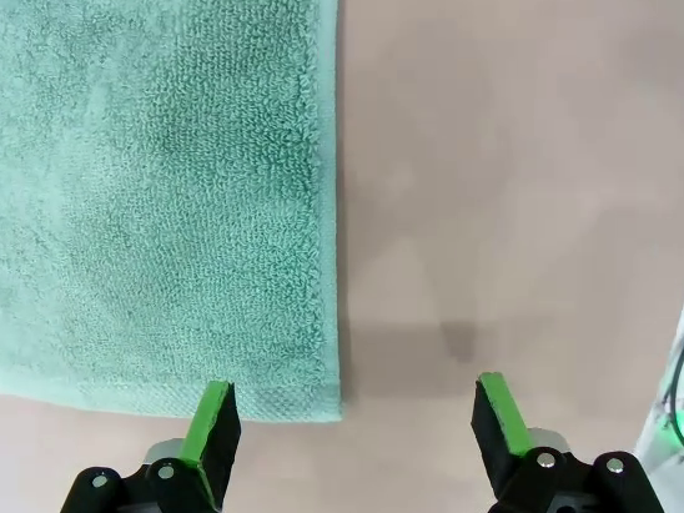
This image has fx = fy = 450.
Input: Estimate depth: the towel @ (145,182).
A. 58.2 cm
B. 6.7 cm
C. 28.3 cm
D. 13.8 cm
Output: D. 13.8 cm
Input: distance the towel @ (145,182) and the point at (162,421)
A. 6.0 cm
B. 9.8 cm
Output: B. 9.8 cm
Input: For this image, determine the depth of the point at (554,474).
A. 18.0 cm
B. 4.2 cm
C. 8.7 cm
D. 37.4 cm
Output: C. 8.7 cm
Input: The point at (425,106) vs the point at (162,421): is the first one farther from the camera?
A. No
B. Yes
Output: A. No
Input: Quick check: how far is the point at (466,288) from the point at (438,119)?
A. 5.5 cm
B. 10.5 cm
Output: A. 5.5 cm
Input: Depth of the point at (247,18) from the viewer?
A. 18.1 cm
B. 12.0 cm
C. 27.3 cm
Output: B. 12.0 cm
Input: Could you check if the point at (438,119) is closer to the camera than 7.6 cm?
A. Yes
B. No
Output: B. No
